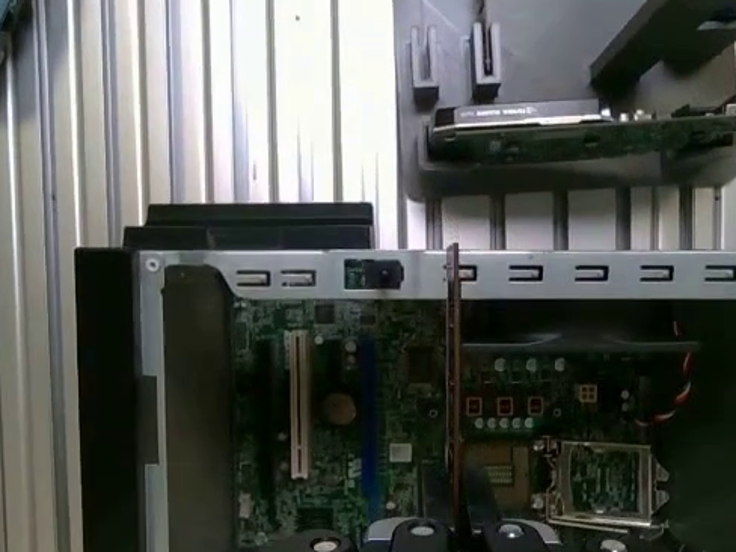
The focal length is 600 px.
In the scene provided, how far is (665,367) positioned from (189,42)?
13.53 inches

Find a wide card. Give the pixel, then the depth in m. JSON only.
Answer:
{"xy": [576, 133], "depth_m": 0.293}

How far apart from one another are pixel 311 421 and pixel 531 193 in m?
0.192

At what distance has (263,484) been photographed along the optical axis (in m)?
0.360

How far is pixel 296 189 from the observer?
1.215ft

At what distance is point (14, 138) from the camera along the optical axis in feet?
1.256

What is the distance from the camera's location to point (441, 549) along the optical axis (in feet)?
0.340

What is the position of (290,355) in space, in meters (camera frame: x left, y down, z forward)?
(0.046, 0.047, 0.357)

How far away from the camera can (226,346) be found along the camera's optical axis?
362mm

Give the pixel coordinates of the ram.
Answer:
[451, 373]

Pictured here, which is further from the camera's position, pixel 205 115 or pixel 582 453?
pixel 205 115

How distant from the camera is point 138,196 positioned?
37.7 centimetres

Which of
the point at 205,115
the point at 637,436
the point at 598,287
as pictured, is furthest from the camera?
the point at 205,115

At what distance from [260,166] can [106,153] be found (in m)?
0.095

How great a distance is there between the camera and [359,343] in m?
0.357

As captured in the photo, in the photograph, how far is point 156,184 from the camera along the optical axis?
1.234ft

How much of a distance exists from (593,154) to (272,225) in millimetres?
197

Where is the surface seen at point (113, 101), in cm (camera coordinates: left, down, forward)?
(15.4, -10.6, 37.8)

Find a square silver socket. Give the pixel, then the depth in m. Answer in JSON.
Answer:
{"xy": [605, 483], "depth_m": 0.348}

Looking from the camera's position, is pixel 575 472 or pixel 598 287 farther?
pixel 575 472
